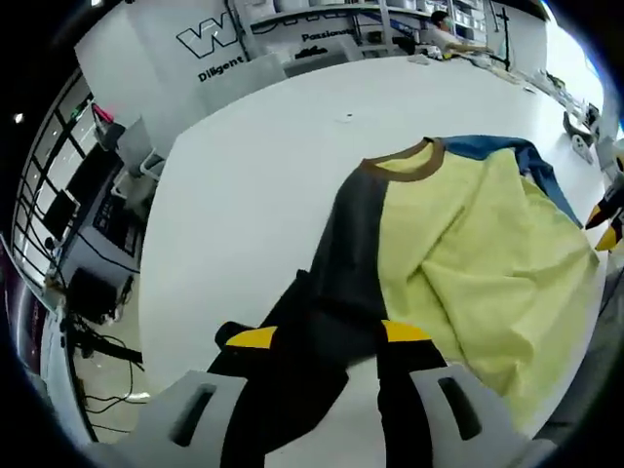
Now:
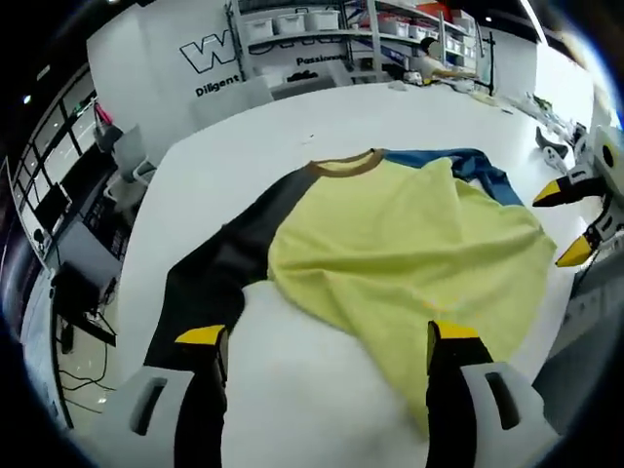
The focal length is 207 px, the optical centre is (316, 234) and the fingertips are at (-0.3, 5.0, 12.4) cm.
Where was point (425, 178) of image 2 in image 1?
[495, 175]
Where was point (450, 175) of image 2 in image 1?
[517, 172]
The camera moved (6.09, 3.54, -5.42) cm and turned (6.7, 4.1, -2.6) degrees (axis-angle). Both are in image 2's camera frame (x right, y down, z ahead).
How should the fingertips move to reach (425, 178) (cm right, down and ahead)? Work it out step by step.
Match in image 1: (495, 175)
Lens distortion: too large to triangulate
Depth ≈ 26.0 cm
Right of the camera ≈ 15.6 cm
Down from the camera ≈ -7.9 cm
From the fingertips = (right, down, depth) - fingertips = (15.6, -7.9, 26.0) - (-0.3, 5.0, 12.4) = (15.9, -12.9, 13.6) cm
If I closed now, would that point be between the fingertips? no
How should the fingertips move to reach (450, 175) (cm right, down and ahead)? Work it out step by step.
Match in image 1: (517, 172)
Lens distortion: too large to triangulate
Depth ≈ 24.0 cm
Right of the camera ≈ 19.0 cm
Down from the camera ≈ -8.3 cm
From the fingertips = (right, down, depth) - fingertips = (19.0, -8.3, 24.0) - (-0.3, 5.0, 12.4) = (19.3, -13.3, 11.6) cm
If I closed now, would that point be between the fingertips? no
